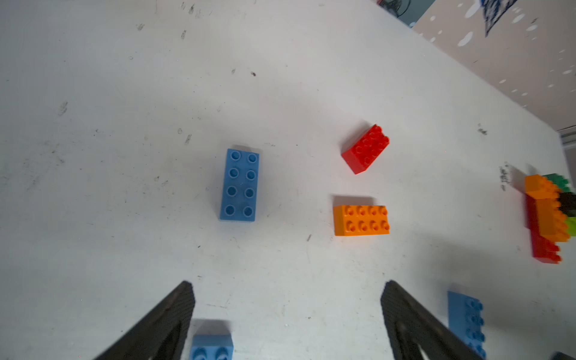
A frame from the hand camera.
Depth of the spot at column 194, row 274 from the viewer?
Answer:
0.176 m
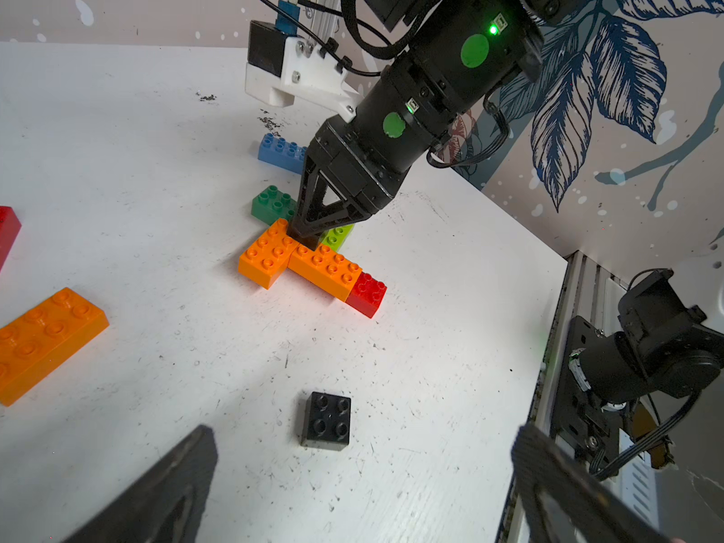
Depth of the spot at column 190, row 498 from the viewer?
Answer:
0.084 m
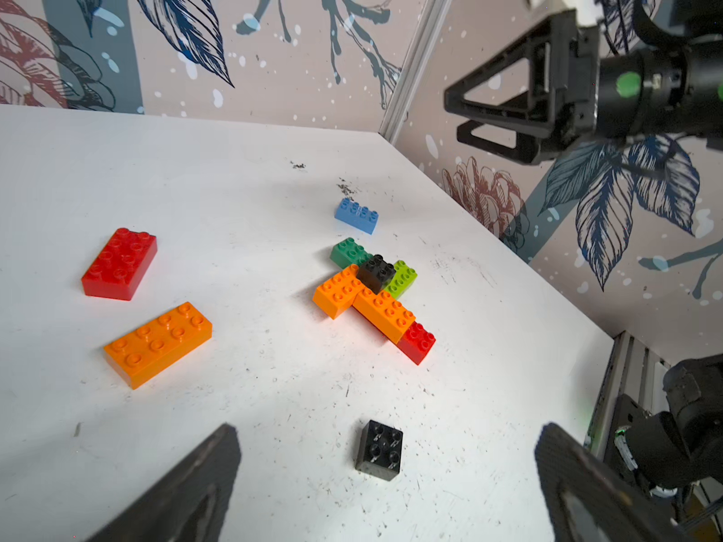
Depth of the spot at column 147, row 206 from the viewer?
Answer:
0.366 m
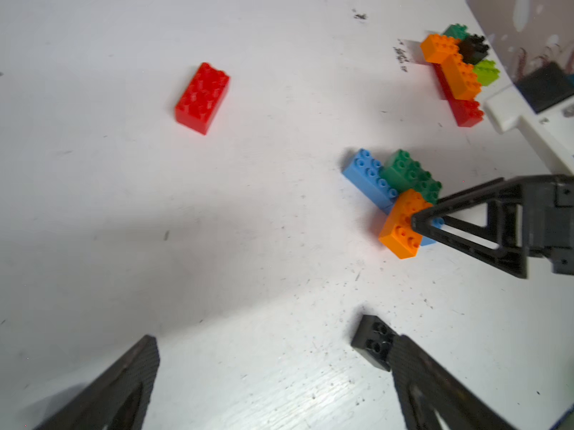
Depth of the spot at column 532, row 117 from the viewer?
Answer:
0.200 m
